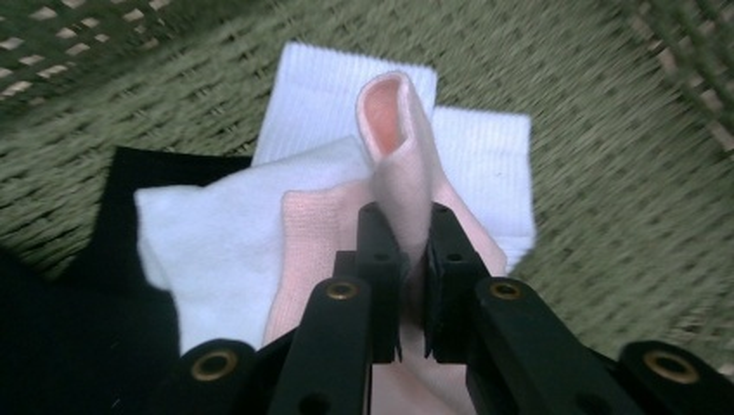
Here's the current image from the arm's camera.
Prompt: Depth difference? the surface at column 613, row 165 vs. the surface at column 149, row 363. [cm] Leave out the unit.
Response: 7.0

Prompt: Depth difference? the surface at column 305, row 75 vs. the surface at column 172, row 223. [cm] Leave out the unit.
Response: 3.4

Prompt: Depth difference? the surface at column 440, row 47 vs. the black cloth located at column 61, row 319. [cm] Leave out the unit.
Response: 7.1

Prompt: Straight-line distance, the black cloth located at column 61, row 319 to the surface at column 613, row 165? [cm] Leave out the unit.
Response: 24.5

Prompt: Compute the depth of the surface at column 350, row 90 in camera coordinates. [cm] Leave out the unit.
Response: 16.6

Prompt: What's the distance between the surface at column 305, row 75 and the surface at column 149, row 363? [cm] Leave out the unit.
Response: 12.7

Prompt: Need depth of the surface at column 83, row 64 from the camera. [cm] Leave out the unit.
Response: 15.8

